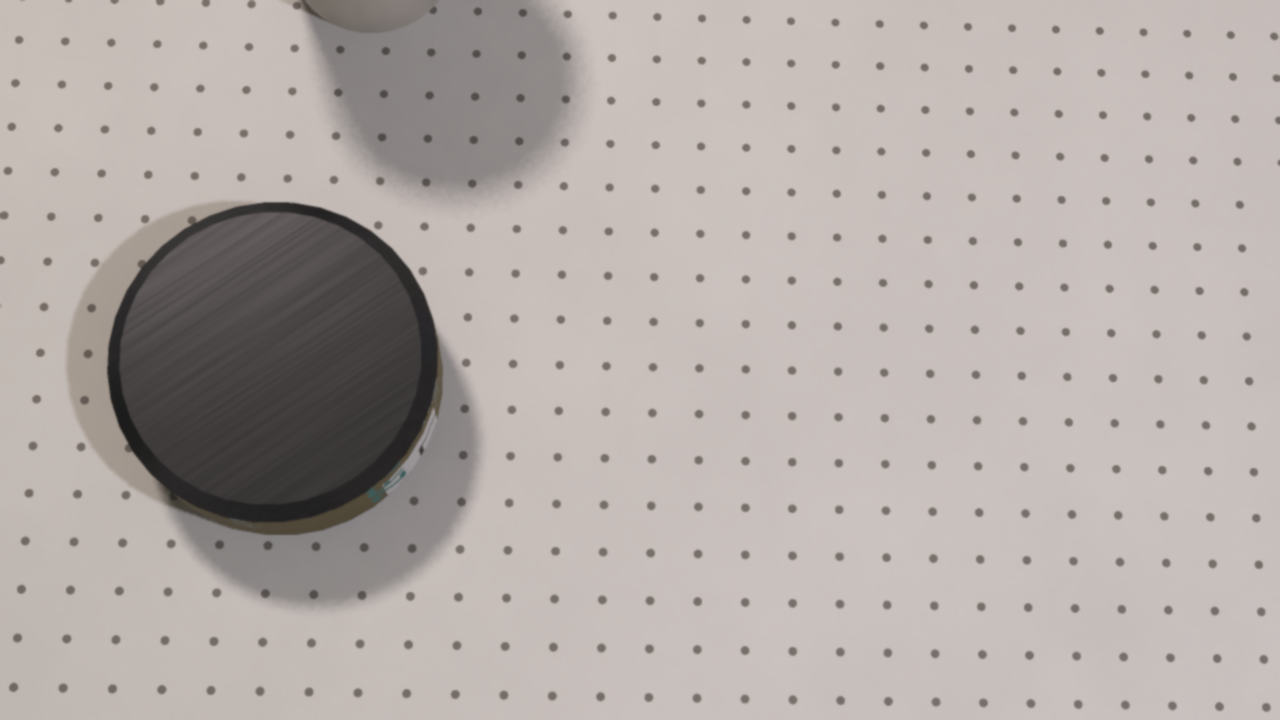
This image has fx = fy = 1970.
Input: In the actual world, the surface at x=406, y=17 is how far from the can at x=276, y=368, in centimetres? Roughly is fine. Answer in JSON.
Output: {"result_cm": 11}
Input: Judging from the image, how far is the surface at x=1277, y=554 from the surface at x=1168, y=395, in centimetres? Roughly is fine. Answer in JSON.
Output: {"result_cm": 5}
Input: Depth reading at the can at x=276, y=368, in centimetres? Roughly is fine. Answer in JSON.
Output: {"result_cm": 51}
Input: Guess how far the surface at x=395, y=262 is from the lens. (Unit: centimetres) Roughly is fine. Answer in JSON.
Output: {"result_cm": 52}
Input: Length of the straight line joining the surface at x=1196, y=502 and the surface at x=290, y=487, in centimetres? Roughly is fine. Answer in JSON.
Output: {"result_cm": 25}
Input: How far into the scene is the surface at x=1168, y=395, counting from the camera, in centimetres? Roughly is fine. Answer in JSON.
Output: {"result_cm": 55}
